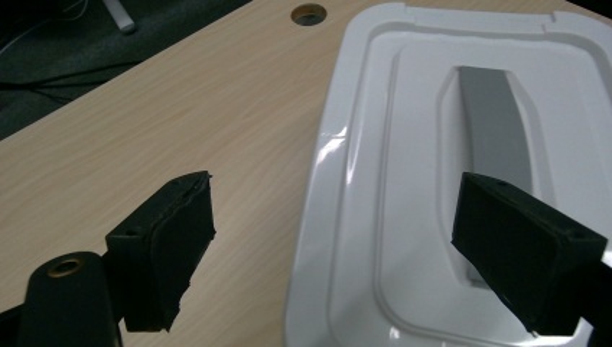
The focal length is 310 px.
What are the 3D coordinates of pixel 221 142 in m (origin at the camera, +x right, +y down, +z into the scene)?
(-0.091, -0.033, 0.335)

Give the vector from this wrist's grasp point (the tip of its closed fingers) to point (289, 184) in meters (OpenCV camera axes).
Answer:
(-0.026, 0.003, 0.192)

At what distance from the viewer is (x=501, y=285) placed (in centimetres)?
7.7

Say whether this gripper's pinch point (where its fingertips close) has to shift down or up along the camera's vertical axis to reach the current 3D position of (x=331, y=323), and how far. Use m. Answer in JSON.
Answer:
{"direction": "down", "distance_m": 0.055}

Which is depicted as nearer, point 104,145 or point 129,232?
point 129,232

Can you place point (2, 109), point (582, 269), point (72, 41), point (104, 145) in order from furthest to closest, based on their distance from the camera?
point (72, 41)
point (2, 109)
point (104, 145)
point (582, 269)

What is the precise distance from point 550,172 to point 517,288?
12.3cm

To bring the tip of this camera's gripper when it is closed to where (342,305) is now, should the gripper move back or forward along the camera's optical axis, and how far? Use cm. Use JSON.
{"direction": "forward", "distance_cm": 2.0}

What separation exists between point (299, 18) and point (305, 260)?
39.1 cm

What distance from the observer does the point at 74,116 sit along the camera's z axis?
369 mm

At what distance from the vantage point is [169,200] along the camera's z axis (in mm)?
75

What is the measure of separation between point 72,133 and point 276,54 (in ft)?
0.839

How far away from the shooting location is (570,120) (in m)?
0.176

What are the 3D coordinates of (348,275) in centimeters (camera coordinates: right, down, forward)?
(1.9, 4.5, 13.9)

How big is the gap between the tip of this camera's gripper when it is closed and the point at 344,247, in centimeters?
4.2

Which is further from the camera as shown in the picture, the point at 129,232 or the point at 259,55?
the point at 259,55

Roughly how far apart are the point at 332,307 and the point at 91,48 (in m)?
1.777

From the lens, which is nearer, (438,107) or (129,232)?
(129,232)

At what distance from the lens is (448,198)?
15.7 centimetres

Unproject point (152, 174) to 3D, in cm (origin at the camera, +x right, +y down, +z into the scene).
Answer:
(-15.9, 0.0, 32.2)

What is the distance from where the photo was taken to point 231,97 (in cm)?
36.5

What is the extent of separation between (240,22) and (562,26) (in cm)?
36.4

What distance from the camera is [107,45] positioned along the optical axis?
4.747ft

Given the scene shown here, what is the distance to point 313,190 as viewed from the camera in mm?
156

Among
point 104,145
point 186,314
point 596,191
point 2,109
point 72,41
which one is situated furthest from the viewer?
point 72,41

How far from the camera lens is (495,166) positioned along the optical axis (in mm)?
155

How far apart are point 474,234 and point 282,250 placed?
206 millimetres
